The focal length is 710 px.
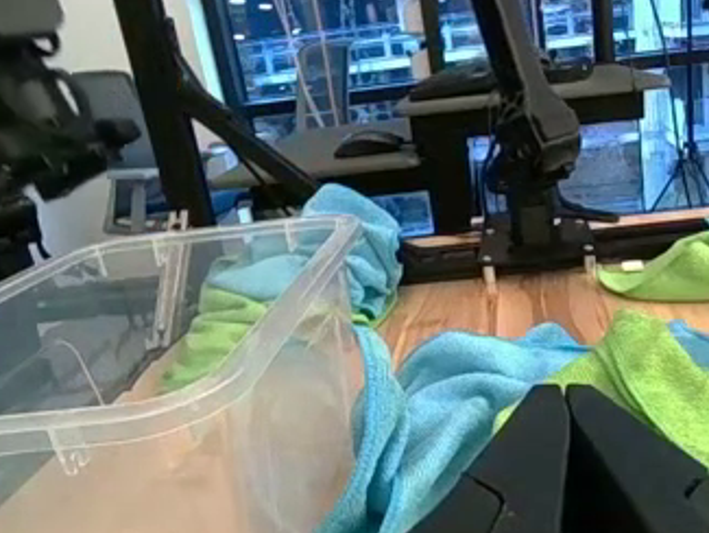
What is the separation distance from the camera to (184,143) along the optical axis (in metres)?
0.773

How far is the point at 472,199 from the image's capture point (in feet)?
3.875

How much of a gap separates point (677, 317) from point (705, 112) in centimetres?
321.4

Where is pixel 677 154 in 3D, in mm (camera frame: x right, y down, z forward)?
(1640, -582, 3379)

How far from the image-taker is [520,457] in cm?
7.5

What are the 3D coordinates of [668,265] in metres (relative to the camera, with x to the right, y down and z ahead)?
(0.286, -0.002, 0.604)

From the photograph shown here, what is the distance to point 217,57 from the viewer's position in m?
3.877

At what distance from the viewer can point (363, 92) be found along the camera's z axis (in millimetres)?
3754

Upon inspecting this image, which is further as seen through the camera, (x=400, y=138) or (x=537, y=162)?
(x=400, y=138)

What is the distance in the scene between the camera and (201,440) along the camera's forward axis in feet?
0.807

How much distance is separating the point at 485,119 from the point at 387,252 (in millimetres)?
452

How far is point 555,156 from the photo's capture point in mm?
687

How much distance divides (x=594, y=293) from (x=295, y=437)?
0.406 metres

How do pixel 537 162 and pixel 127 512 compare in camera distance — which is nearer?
pixel 127 512

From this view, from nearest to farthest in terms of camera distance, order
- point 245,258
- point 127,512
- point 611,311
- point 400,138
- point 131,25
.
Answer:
point 127,512, point 245,258, point 611,311, point 131,25, point 400,138

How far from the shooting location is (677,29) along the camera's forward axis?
10.734ft

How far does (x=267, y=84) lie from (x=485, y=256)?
3305 mm

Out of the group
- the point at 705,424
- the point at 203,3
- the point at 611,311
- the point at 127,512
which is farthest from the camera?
the point at 203,3

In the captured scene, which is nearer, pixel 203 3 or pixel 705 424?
pixel 705 424

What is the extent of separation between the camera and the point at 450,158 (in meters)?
1.164

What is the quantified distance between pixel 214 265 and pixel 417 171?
2.553ft

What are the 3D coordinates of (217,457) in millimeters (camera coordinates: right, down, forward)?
(-45, 65, 250)

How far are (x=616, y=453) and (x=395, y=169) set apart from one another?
1.137m
